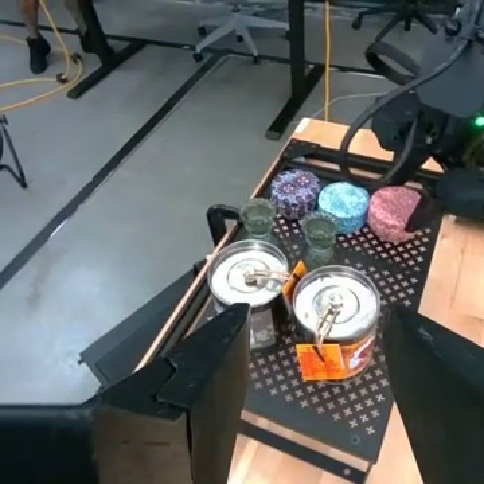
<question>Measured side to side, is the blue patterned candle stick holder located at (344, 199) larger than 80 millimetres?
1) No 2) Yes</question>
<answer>1</answer>
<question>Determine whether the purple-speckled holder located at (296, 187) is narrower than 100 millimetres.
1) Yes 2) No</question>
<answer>1</answer>
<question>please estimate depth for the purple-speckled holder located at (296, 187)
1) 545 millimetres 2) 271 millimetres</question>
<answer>1</answer>
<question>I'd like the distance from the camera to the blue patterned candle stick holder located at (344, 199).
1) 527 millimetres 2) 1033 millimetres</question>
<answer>1</answer>
